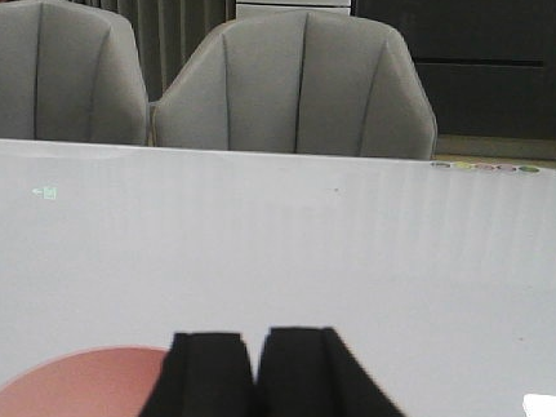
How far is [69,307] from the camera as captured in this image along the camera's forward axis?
523mm

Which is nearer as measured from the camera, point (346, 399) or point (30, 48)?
point (346, 399)

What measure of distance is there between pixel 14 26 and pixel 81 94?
18.4cm

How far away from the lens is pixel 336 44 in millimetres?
1156

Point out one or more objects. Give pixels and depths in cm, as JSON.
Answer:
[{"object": "table", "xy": [218, 244], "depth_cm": 64.0}]

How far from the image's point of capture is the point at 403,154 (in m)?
1.067

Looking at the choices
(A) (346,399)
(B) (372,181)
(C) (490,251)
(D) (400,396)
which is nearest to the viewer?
(A) (346,399)

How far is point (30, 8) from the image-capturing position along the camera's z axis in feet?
3.840

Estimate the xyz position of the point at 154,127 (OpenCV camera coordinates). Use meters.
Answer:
(-0.214, -0.140, 1.079)

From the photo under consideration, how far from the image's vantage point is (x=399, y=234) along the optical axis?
672 mm

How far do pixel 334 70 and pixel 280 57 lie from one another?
0.104m

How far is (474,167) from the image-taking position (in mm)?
885

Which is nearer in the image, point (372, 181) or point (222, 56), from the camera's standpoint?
point (372, 181)

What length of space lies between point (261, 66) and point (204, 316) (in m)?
0.735

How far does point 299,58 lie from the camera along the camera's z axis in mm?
1178

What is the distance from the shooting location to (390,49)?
3.654 ft

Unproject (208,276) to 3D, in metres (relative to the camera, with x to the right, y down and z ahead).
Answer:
(-0.064, 0.063, 0.577)

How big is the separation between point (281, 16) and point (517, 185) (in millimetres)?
573
